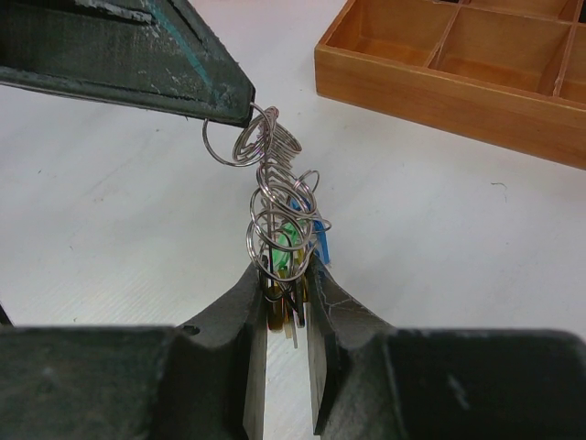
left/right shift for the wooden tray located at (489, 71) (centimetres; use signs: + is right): +17.5
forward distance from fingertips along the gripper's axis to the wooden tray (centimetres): 21.6
